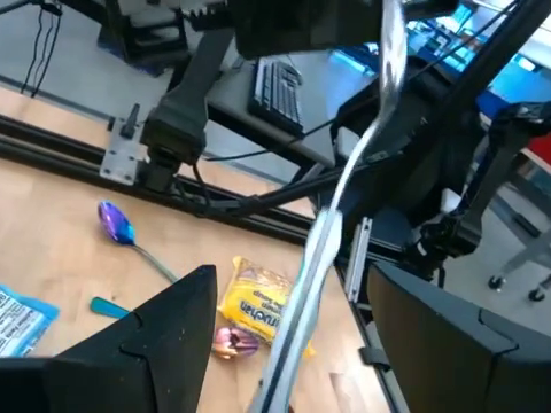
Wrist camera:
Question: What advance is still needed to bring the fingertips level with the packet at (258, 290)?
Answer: 33.7 centimetres along the approach axis.

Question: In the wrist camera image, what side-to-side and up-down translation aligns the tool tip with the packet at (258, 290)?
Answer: Just 0.7 centimetres left and 21.6 centimetres down.

